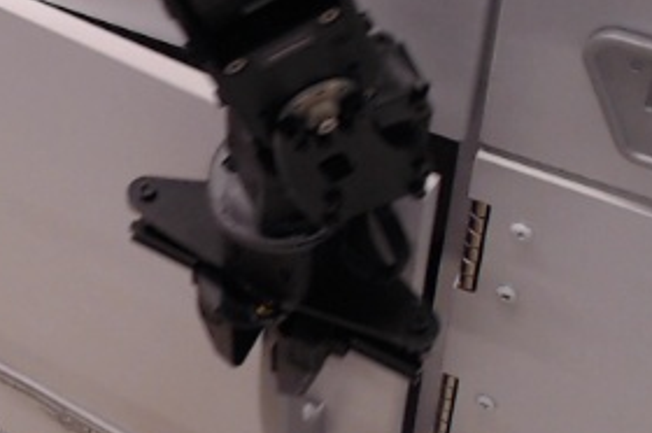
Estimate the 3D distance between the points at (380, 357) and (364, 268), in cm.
3.0
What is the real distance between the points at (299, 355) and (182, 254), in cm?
4.8
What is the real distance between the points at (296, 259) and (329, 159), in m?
0.048
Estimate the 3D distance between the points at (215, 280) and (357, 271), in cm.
4.5
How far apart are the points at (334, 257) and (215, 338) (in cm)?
6.2
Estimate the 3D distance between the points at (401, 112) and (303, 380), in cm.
12.9
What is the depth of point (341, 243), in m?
0.422
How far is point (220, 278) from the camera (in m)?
0.434
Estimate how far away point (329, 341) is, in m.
0.428
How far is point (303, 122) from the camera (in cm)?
32.0
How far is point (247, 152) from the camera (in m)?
0.358
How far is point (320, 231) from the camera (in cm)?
37.4
